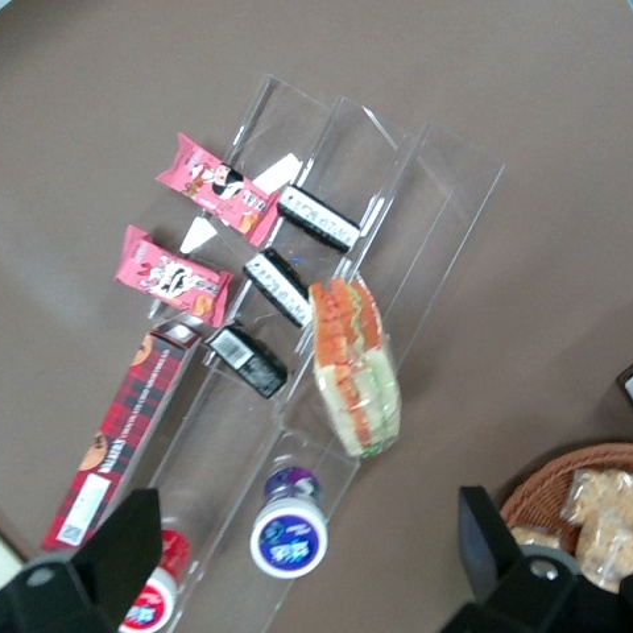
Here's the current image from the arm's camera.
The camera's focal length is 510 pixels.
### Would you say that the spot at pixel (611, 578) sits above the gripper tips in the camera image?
No

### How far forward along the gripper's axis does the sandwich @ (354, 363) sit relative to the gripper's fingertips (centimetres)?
About 18.1 cm

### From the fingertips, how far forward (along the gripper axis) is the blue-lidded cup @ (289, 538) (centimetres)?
About 19.7 cm

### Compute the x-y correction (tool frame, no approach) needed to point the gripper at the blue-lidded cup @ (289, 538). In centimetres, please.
Left by 3.2 cm; down by 13.4 cm

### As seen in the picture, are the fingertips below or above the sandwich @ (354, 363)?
Below

